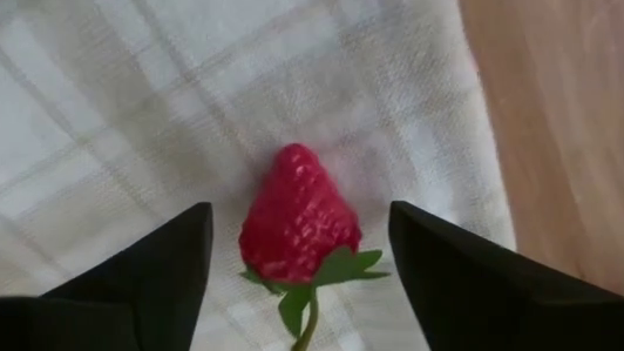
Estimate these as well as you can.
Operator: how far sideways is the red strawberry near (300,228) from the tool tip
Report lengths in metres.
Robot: Approximately 0.003 m left.
